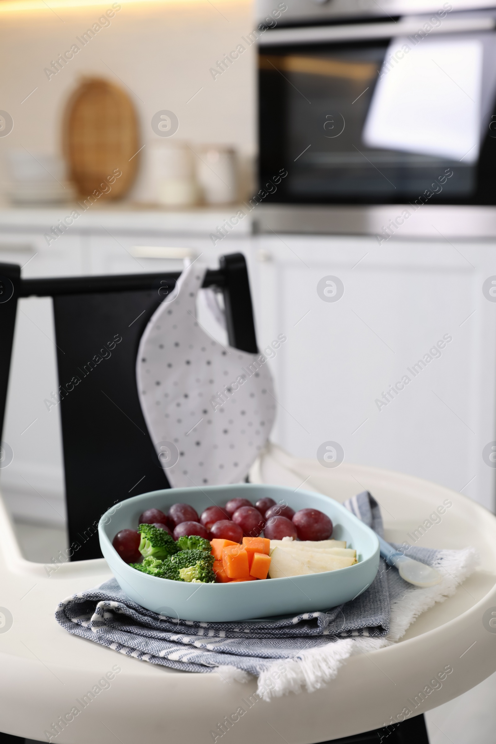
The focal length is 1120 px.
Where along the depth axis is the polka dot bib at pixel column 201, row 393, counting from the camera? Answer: 1.151 m
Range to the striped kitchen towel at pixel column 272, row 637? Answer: 0.760 m
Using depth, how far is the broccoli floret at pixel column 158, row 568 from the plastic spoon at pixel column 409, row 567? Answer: 0.191 m
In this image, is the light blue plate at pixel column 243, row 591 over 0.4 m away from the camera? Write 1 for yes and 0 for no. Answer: 1
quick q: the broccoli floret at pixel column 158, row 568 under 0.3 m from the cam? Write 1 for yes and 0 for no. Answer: 0
